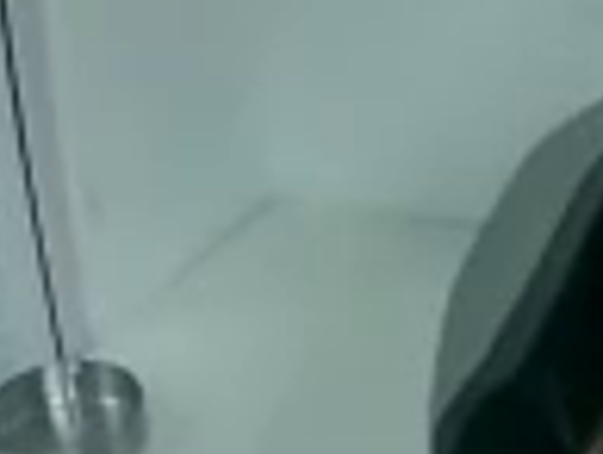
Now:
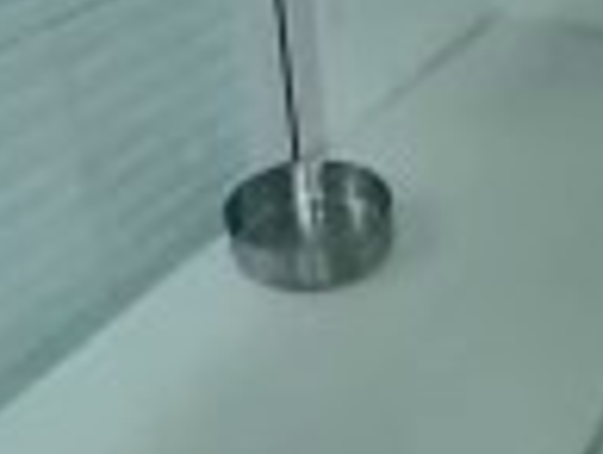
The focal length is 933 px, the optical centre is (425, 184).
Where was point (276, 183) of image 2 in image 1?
[29, 387]
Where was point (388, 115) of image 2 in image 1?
[160, 305]
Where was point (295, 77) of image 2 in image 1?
[53, 277]
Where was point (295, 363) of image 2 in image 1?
out of view
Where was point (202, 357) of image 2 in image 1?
out of view
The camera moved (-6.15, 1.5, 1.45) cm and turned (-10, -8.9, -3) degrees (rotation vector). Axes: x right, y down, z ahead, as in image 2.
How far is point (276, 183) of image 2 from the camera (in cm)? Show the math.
Match in image 1: (29, 387)
Lens distortion: too large to triangulate
Estimated depth ≈ 58.7 cm
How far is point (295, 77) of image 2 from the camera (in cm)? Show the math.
Match in image 1: (53, 277)
Lens distortion: too large to triangulate
Estimated depth ≈ 62.2 cm
